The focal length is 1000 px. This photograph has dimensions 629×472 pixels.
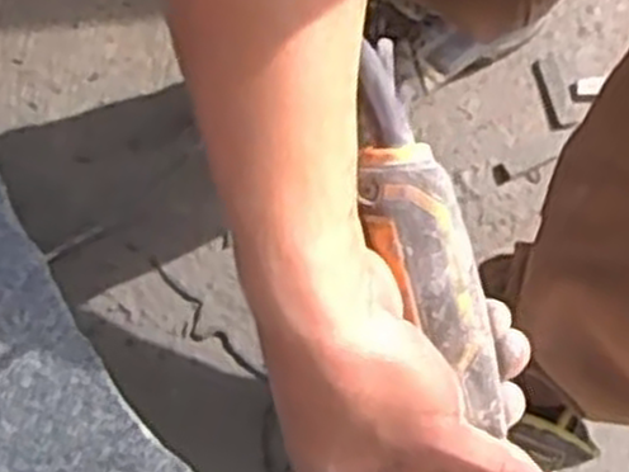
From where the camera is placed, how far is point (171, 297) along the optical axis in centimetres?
80.9

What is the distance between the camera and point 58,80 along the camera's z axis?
0.873 m

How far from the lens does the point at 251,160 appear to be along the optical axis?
1.006ft

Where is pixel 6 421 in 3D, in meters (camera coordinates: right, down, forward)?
(-0.163, 0.098, 0.507)

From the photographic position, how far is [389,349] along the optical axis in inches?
12.87

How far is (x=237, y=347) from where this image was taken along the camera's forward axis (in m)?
0.792

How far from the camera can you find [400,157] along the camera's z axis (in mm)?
351

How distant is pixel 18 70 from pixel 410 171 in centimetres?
61.3

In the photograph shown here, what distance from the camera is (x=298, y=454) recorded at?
35.1 centimetres

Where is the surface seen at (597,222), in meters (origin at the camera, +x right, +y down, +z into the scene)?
(0.157, -0.006, 0.578)

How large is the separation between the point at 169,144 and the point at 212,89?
0.555 meters

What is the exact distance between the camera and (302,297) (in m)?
0.313

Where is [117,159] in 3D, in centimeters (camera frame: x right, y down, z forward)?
(-16.9, -6.4, 84.5)

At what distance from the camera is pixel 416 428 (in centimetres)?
32.8
